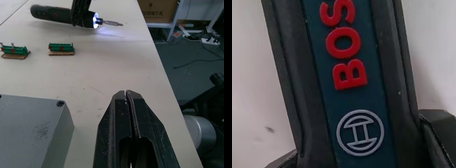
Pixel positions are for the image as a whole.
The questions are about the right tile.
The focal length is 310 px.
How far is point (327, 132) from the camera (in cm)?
7.6
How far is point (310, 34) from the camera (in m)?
0.071
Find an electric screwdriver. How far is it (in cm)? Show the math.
Pixel: (349, 96)
Edge pixels: (287, 109), (413, 84)
Size in the image = sqrt((413 - 287)^2 + (109 - 84)^2) = 128 px
True size: about 3.2 cm
Depth = focal length * true size / size in the image = 310 * 3.2 / 128 = 7.8 cm
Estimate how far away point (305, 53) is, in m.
0.072
